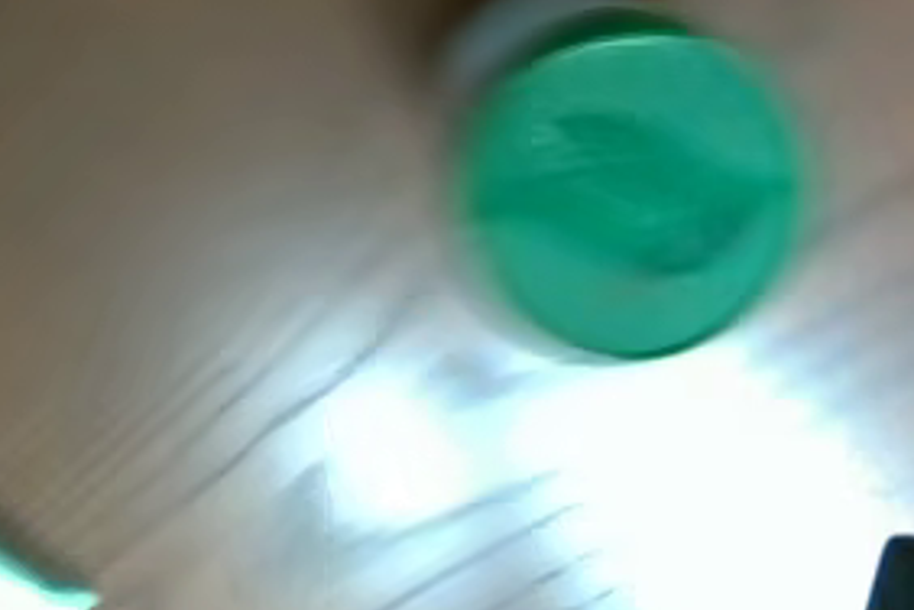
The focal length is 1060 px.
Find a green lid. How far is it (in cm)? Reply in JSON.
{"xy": [630, 173], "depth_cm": 19.0}
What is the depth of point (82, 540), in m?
0.33
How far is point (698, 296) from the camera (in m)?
0.19
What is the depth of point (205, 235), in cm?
29.4
